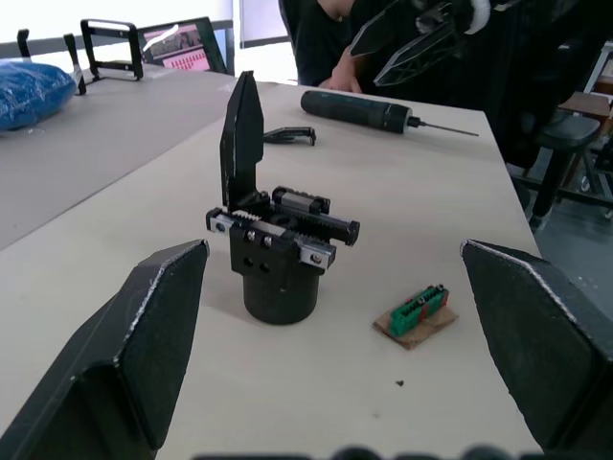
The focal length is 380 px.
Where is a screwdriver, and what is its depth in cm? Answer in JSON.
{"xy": [358, 110], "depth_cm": 56.4}
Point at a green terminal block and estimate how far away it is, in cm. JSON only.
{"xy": [420, 307], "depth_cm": 23.0}
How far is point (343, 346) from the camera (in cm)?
22.5
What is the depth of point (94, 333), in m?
0.062
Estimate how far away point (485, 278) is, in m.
0.089
